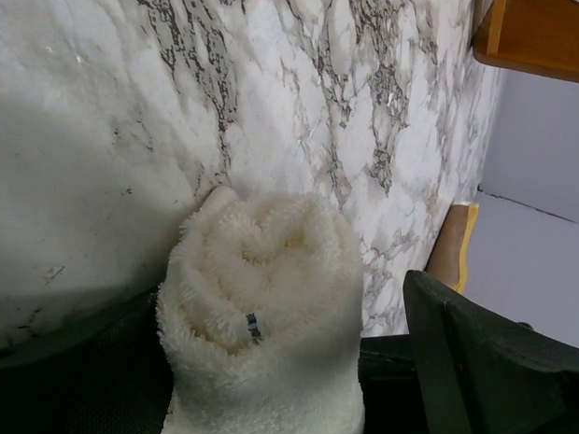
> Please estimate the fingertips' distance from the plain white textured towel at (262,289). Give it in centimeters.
3.9
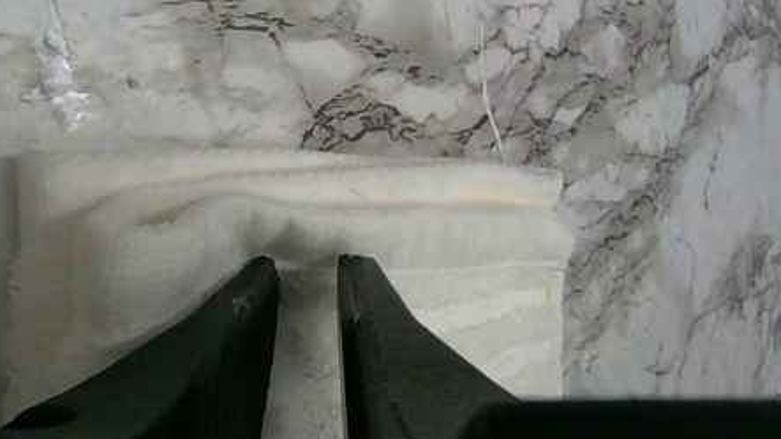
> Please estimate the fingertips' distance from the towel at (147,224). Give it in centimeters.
3.3
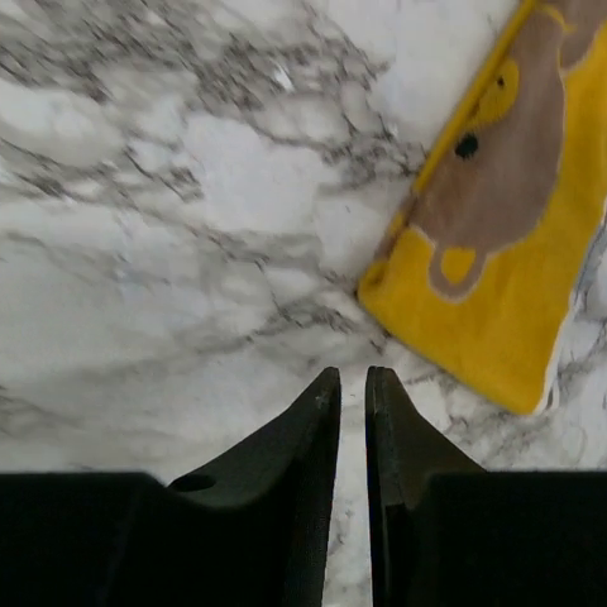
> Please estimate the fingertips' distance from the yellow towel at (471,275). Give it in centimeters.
12.7
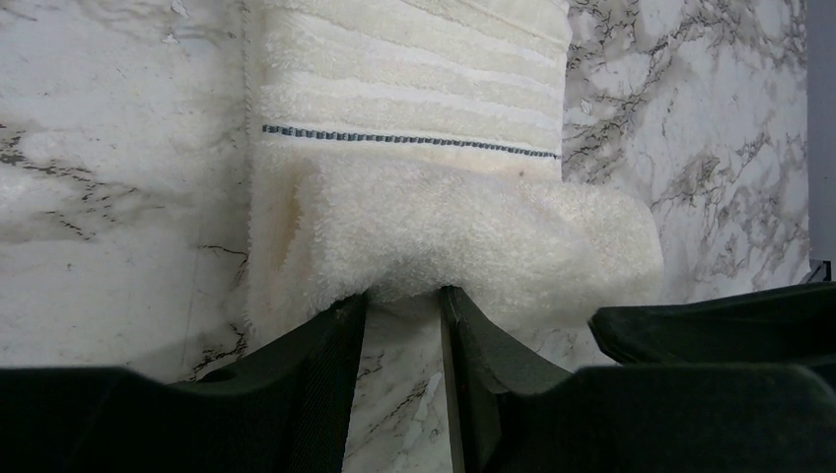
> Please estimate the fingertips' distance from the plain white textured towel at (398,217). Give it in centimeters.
3.7
